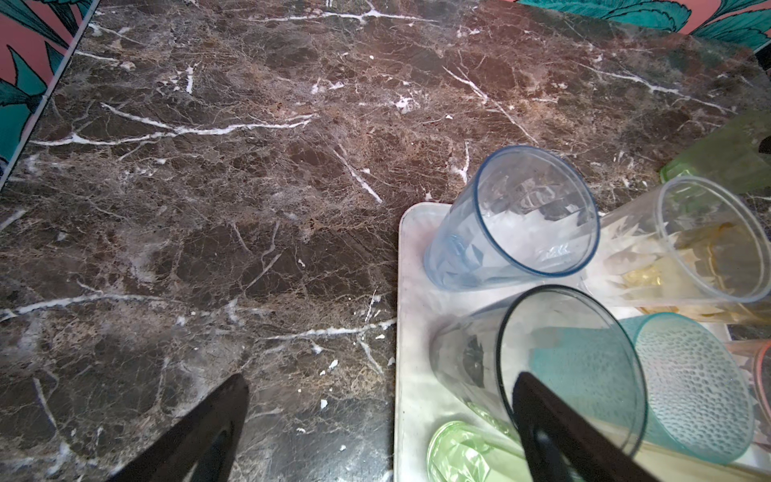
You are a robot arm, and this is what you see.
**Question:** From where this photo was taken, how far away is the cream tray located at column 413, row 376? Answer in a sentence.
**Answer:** The camera is 25.6 centimeters from the cream tray located at column 413, row 376.

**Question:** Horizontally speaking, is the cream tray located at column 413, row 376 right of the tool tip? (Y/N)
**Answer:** Y

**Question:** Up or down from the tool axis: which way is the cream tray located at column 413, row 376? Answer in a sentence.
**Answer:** For pointing at the cream tray located at column 413, row 376, the required vertical shift in the gripper's own frame is down.

